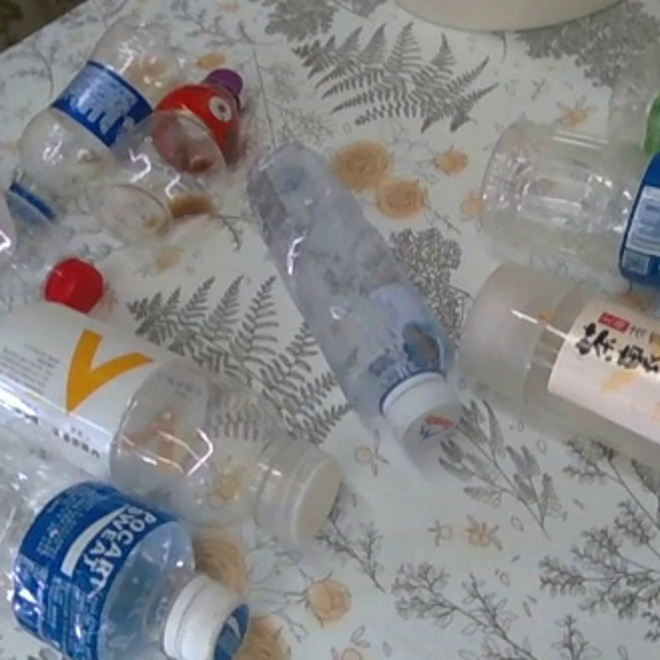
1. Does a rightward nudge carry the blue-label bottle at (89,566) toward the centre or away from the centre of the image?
Toward the centre
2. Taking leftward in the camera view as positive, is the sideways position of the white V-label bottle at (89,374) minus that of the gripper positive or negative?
Positive
